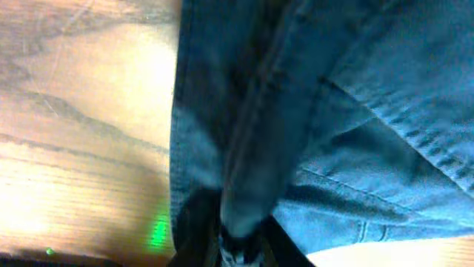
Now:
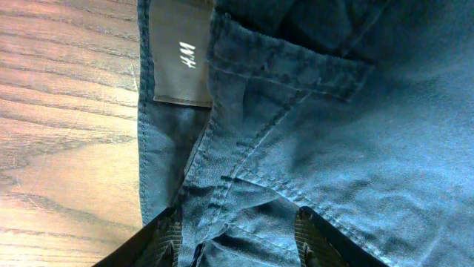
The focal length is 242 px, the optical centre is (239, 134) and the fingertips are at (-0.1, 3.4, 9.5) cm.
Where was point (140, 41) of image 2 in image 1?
out of view
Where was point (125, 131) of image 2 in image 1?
[164, 6]
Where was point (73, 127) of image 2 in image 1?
out of view
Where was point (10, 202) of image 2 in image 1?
[24, 104]
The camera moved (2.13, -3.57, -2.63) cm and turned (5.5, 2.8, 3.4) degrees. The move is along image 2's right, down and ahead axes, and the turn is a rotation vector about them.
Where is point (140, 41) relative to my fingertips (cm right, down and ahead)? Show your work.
Match in image 1: out of view, so can't triangulate
Estimated depth ≈ 9.6 cm
Right of the camera = (x - centre x) × depth / focal length = (140 - 239) × 9.6 / 242 = -3.9 cm
Down from the camera = (y - centre y) × depth / focal length = (41 - 134) × 9.6 / 242 = -3.7 cm
Offset = (right, down, depth) - fingertips = (-3.9, -3.7, 9.6) - (-0.1, 3.4, 9.5) = (-3.8, -7.1, 0.1) cm
Between the fingers? no
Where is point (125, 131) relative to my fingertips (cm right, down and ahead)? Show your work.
Match in image 1: (164, 6)
Lens distortion: small
With the camera's turn undone = (164, 6) rotated by (-5.5, -2.8, -3.4) degrees = (148, 37)
Disparity in y = 37 - 131 = -94 px
Pixels from centre = 37 - 134 = -97 px
Depth = (focal length × move down - pixels from centre × move ahead) / disparity = (242 × (-3.57) - (-97) × (-2.63)) / (-94) = (-863.94 - 255.11) / (-94) = -1119.05 / (-94) = 11.9 cm
Right of the camera = (x - centre x) × depth / focal length = (125 - 239) × 11.9 / 242 = -5.6 cm
Down from the camera = (y - centre y) × depth / focal length = (131 - 134) × 11.9 / 242 = -0.1 cm
Offset = (right, down, depth) - fingertips = (-5.6, -0.1, 11.9) - (-0.1, 3.4, 9.5) = (-5.5, -3.5, 2.4) cm
Between the fingers? no
